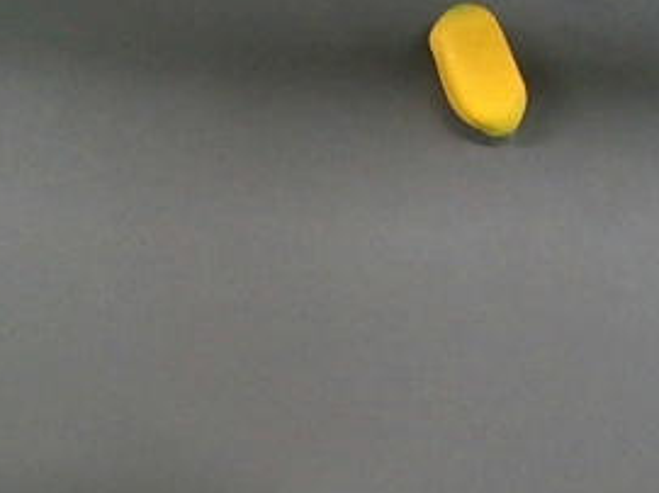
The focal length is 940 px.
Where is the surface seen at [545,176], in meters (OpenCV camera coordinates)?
(0.142, -0.046, 0.613)

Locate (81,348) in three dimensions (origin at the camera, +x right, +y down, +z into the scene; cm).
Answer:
(-16.2, 6.7, 61.4)

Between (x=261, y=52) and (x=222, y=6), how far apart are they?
0.040 m

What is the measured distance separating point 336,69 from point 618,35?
0.614ft

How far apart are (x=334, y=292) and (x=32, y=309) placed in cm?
19.7

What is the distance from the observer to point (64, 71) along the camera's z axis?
0.616m

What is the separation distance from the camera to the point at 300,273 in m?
0.613

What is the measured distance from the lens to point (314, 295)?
613 millimetres

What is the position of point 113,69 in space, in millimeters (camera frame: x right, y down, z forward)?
(-142, -116, 616)

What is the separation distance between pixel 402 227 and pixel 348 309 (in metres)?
0.064

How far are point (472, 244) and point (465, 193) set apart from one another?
0.034 m

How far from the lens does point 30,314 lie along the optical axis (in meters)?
0.614

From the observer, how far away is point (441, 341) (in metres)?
0.612

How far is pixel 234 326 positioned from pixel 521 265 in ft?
0.628

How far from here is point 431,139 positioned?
61.4cm

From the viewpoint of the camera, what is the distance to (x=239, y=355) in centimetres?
61.3

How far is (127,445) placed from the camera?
2.010 feet

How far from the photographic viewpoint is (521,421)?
611 mm
